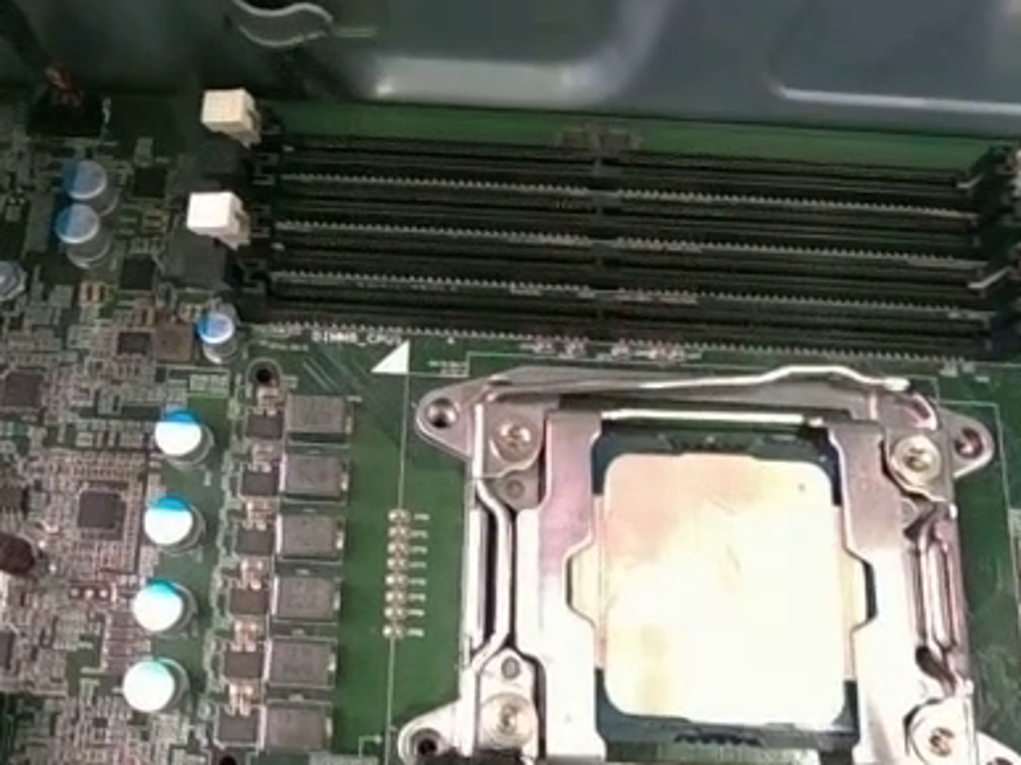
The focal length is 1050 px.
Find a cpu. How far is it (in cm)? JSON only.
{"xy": [724, 584], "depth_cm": 17.0}
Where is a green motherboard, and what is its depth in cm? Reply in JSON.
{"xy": [352, 404], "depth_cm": 18.6}
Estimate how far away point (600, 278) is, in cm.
19.1
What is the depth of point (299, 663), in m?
0.17
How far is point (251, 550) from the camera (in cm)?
17.7
